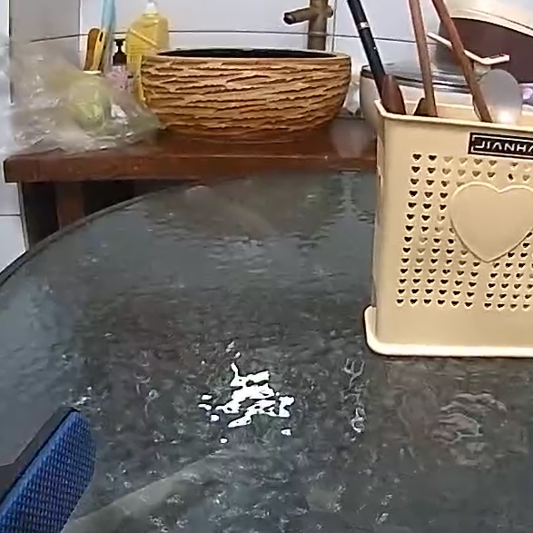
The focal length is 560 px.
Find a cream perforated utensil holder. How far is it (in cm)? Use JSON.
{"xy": [482, 219], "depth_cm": 31.5}
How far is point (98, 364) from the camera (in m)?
0.325
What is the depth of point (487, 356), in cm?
35.5
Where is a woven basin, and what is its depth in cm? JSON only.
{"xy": [199, 92], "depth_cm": 82.7}
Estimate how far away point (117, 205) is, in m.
0.599
